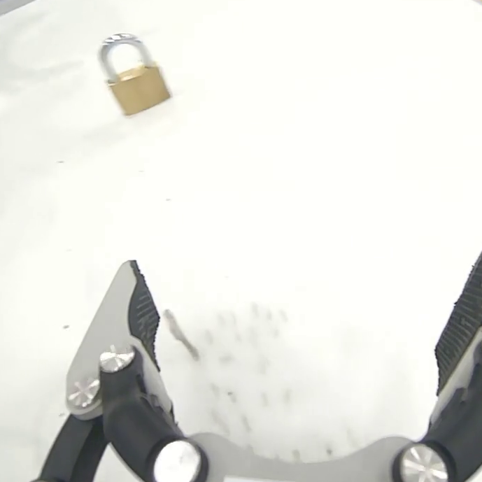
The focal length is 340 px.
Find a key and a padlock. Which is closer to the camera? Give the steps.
Key: at (180, 334), depth ≈ 20.6 cm
Padlock: at (138, 82), depth ≈ 27.5 cm
Comparison: 20.6 < 27.5
Closer to the camera: key
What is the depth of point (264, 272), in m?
0.22
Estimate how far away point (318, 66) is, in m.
0.32
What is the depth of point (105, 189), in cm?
25.8
